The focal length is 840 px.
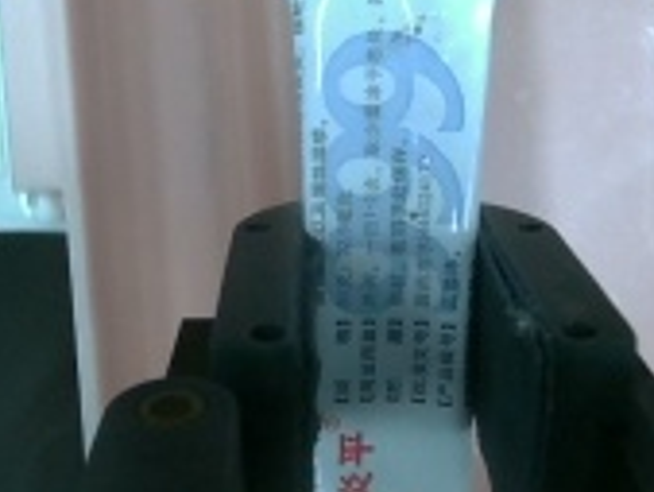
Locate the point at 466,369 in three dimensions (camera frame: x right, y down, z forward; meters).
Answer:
(0.016, 0.014, 0.096)

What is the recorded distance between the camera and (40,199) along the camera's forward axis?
12.8 centimetres

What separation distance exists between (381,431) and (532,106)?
15.7 centimetres

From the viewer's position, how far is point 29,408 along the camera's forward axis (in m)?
0.324

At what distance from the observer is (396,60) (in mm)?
89

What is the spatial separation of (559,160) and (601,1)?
0.044 m

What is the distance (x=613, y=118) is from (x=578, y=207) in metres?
0.026

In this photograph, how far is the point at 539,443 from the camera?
7.7 centimetres

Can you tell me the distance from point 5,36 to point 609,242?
0.560 ft

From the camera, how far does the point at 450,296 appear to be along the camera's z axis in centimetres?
9.4

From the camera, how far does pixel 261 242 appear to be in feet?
0.311

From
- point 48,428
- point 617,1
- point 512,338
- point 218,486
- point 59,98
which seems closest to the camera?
point 218,486

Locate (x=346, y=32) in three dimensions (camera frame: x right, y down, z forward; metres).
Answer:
(0.002, -0.023, 0.089)

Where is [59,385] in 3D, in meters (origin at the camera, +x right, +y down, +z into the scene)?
(-0.103, 0.054, 0.324)

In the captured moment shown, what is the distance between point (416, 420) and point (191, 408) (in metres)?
0.033

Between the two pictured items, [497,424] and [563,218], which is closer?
[497,424]

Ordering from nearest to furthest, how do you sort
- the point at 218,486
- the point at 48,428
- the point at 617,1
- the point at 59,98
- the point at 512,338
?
the point at 218,486 < the point at 512,338 < the point at 59,98 < the point at 617,1 < the point at 48,428

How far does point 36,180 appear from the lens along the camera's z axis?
0.124m

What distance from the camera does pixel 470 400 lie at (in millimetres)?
97

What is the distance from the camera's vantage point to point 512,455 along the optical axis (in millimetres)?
84

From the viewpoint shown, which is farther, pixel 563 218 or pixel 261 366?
pixel 563 218

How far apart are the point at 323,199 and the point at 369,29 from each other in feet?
0.062

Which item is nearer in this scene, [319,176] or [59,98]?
[319,176]
